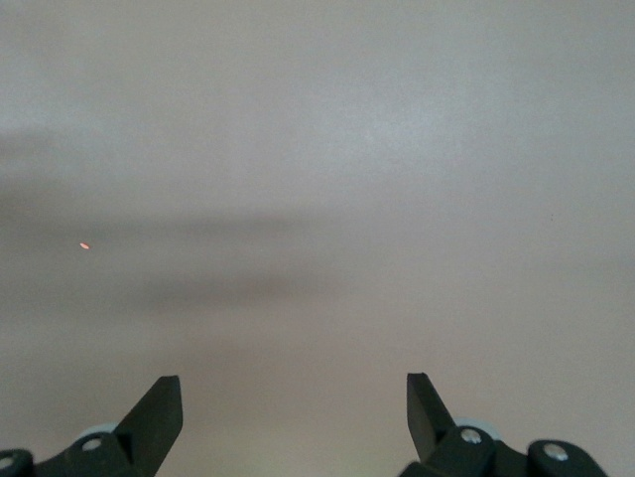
Depth estimate for the spot at pixel (192,90), please.
A) 53.2 cm
B) 27.1 cm
A)
The spot at pixel (290,438) is how far from the camera?
A) 63.8 cm
B) 104.6 cm
A)
how far away is the spot at pixel (107,136) from the camera in this shot
A) 54.5 cm
B) 80.0 cm
A)
